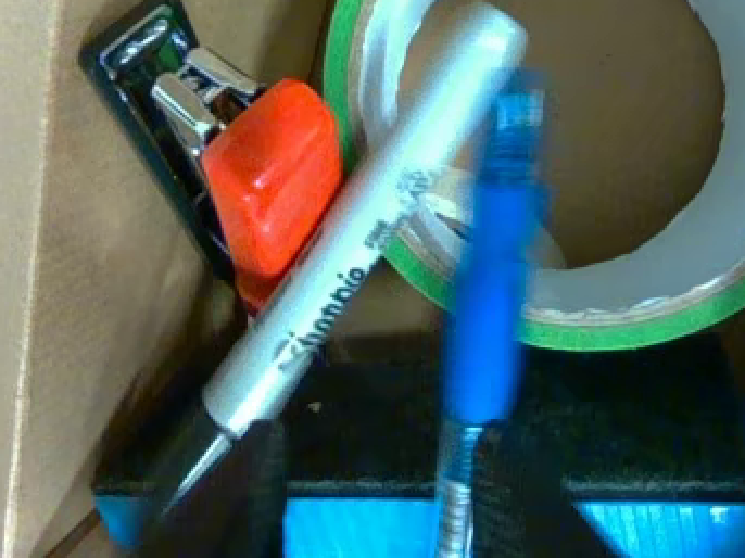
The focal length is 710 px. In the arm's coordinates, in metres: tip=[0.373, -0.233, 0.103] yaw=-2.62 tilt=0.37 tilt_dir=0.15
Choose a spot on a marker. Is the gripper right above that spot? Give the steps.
Marker: pixel (263, 368)
Where the gripper would land: (434, 359)
Offset right in the image ≈ -0.028 m
Offset up in the image ≈ -0.004 m
Image right, in the arm's axes = (cos(yaw), sin(yaw)) = (cos(-2.62), sin(-2.62)) = (-0.867, -0.498)
Image up, in the arm's axes = (-sin(yaw), cos(yaw)) = (0.498, -0.867)
Move = offset right * image right + offset up * image up = -0.028 * (-0.867, -0.498) + (-0.004) * (0.498, -0.867) = (0.022, 0.017) m
Target = tip + move = (0.373, -0.233) + (0.022, 0.017) = (0.395, -0.216) m
Distance to move = sqrt(0.022^2 + 0.017^2) = 0.028 m
Lined up (within 0.02 m)? 0.028 >= 0.02, so no
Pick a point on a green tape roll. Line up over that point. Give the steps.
Green tape roll: pixel (659, 320)
Where the gripper would land: (434, 359)
Offset right in the image ≈ 0.035 m
Offset up in the image ≈ 0.006 m
Image right, in the arm's axes = (cos(yaw), sin(yaw)) = (cos(-2.62), sin(-2.62)) = (-0.867, -0.498)
Image up, in the arm's axes = (-sin(yaw), cos(yaw)) = (0.498, -0.867)
Move = offset right * image right + offset up * image up = 0.035 * (-0.867, -0.498) + 0.006 * (0.498, -0.867) = (-0.027, -0.023) m
Target = tip + move = (0.373, -0.233) + (-0.027, -0.023) = (0.346, -0.256) m
Distance to move = sqrt((-0.027)^2 + (-0.023)^2) = 0.035 m
Lined up to begin with (within 0.02 m)? 0.035 >= 0.02, so no
